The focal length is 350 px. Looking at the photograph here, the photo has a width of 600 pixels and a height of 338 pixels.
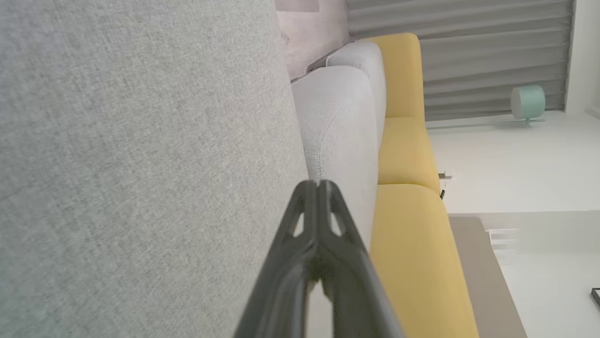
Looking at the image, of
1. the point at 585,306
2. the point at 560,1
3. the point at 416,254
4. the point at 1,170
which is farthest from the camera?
the point at 560,1

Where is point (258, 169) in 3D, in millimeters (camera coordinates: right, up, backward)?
(-30, 0, -259)

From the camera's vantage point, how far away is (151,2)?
0.162 meters

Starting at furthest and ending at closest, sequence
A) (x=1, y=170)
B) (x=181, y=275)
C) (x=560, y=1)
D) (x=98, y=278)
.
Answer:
(x=560, y=1) → (x=181, y=275) → (x=98, y=278) → (x=1, y=170)

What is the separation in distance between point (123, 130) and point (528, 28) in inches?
152.28

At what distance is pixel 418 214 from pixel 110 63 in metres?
1.443

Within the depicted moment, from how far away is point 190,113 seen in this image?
183 mm

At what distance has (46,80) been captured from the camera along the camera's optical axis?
0.113m

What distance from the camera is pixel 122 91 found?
0.468 feet

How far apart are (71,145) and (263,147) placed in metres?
0.158

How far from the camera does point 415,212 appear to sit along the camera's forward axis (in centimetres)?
146.7

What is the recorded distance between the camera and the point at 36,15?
0.365 ft

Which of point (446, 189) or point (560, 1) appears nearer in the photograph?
point (446, 189)

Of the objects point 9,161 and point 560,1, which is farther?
point 560,1

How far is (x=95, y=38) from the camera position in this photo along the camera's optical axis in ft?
0.432

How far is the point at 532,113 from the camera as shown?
286.8 cm

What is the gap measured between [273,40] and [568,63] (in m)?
3.821

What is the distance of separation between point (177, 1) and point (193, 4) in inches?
0.59

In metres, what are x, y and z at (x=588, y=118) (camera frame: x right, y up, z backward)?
(2.618, 0.460, -2.985)

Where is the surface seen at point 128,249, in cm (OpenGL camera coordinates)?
(-6.8, -3.2, -14.2)

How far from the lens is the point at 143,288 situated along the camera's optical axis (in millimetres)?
148

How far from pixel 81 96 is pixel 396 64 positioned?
2922 mm

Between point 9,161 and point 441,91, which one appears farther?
point 441,91
